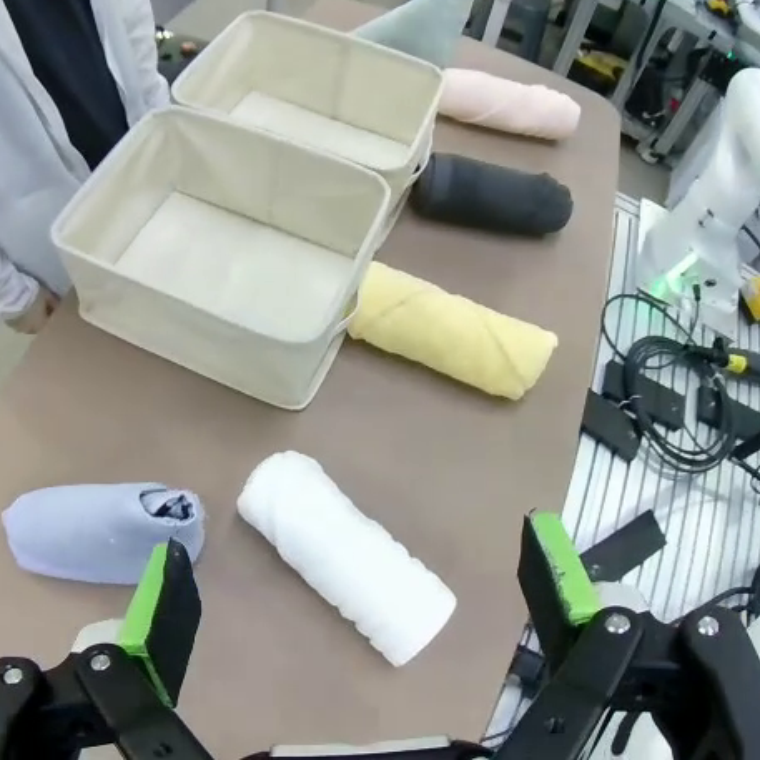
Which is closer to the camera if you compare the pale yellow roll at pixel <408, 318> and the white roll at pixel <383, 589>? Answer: the white roll
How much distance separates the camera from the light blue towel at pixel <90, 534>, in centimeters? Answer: 44.0 centimeters
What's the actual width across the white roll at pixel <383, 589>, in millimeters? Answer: 75 millimeters
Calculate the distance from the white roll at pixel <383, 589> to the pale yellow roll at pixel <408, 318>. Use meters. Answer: 0.268 meters
